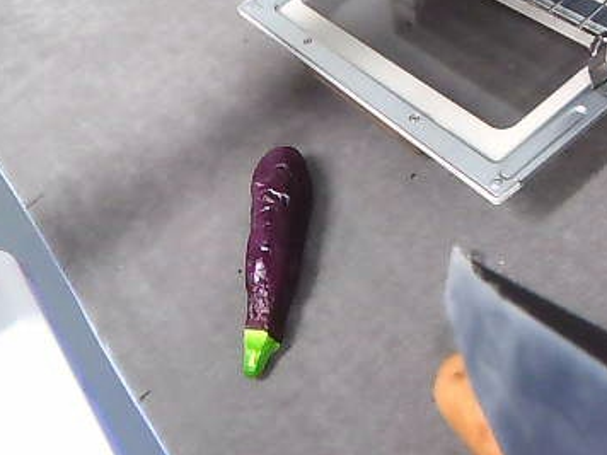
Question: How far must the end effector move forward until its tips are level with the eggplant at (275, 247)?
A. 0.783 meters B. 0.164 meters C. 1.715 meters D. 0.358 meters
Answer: D

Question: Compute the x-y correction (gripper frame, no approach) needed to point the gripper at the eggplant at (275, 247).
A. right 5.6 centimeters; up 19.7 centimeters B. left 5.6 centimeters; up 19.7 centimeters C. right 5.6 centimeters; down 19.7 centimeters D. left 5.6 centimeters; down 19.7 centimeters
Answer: C

